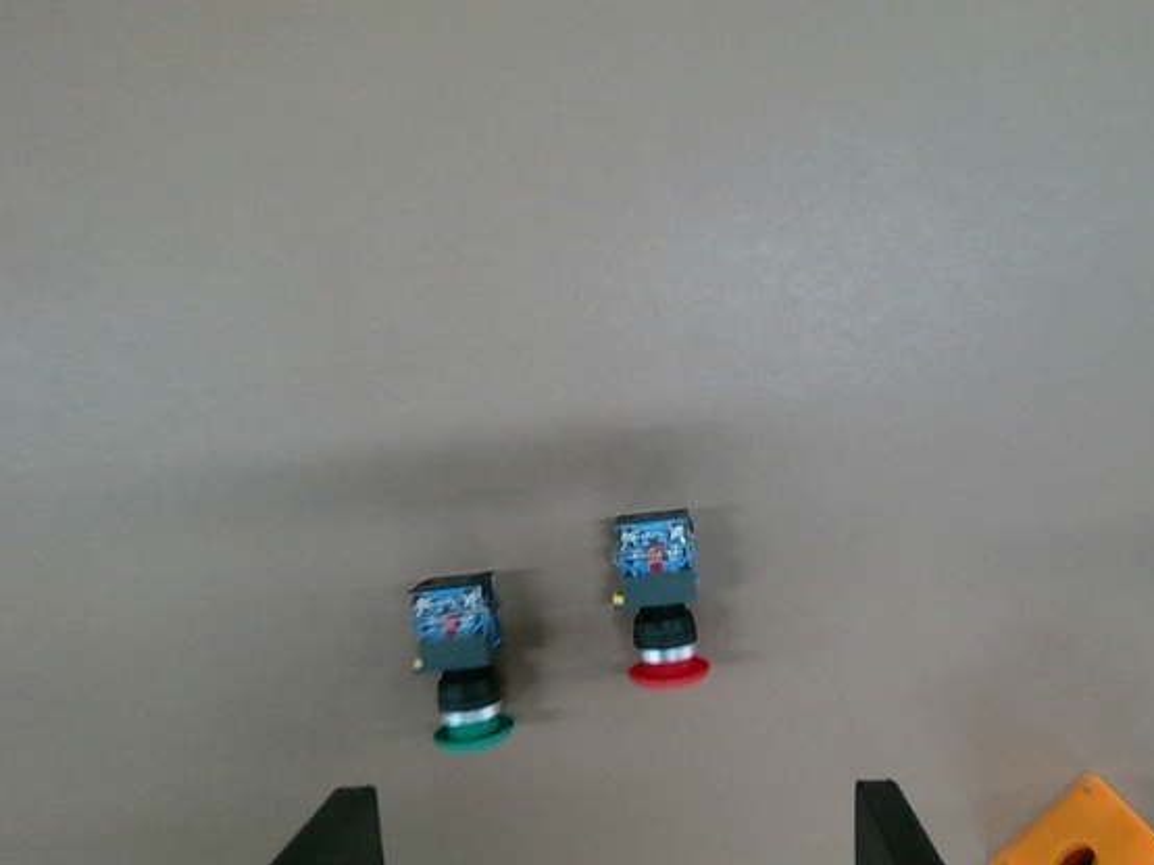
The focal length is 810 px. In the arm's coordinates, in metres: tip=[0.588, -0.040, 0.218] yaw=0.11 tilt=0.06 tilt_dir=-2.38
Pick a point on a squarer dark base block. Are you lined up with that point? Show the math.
Squarer dark base block: pixel (657, 551)
Where the gripper would land: (663, 568)
Offset right in the picture ≈ -0.003 m
Offset up in the picture ≈ 0.007 m
Picture right, in the arm's axes = (cos(yaw), sin(yaw)) = (cos(0.11), sin(0.11)) = (0.994, 0.110)
Picture up, in the arm's axes = (-sin(yaw), cos(yaw)) = (-0.110, 0.994)
Move = offset right * picture right + offset up * picture up = -0.003 * (0.994, 0.110) + 0.007 * (-0.110, 0.994) = (-0.004, 0.007) m
New position = tip + move = (0.588, -0.040) + (-0.004, 0.007) = (0.584, -0.033) m
Length of the move = sqrt((-0.004)^2 + 0.007^2) = 0.008 m
Lined up (within 0.02 m)? 0.008 < 0.02, so yes
